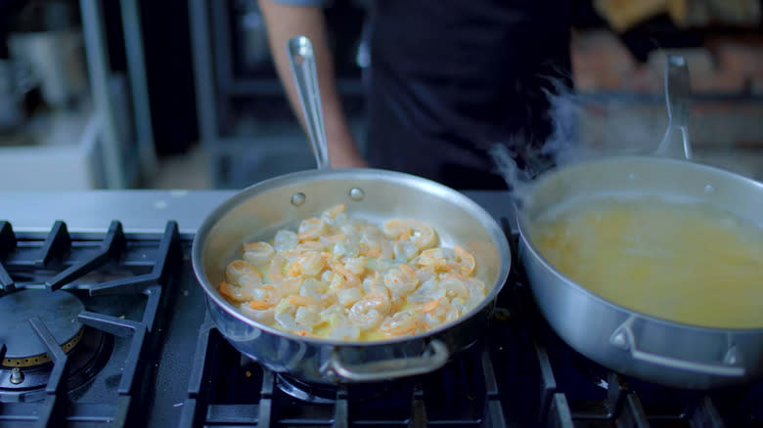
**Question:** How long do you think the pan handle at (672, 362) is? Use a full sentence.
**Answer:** From one end to the other, the pan handle at (672, 362) is roughly 4.0 inches.

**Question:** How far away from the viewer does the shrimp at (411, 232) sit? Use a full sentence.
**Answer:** The z-distance from the camera to the shrimp at (411, 232) is 36.6 inches.

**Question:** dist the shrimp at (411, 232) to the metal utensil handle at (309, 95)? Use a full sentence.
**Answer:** The Euclidean distance from the shrimp at (411, 232) to the metal utensil handle at (309, 95) measures 6.5 inches.

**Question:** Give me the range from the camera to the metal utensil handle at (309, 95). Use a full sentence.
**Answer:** The metal utensil handle at (309, 95) is at a depth of 37.0 inches.

